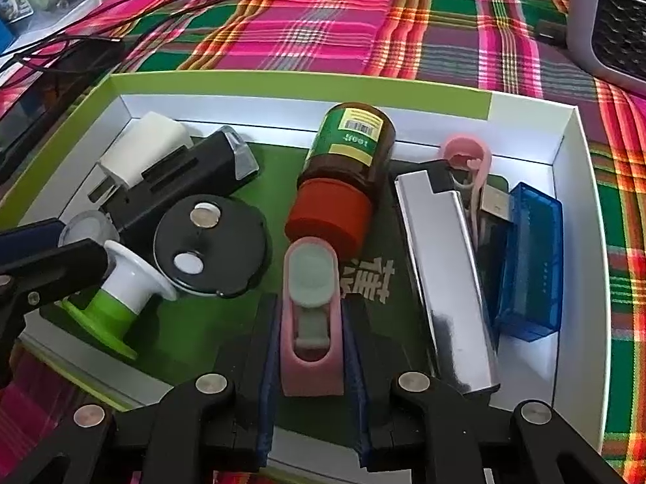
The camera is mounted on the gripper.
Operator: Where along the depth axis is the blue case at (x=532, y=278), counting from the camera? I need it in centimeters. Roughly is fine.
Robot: roughly 11 cm
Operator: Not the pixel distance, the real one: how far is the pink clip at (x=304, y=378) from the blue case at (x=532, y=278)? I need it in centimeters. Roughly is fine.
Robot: roughly 8 cm
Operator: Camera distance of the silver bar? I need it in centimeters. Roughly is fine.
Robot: roughly 12 cm
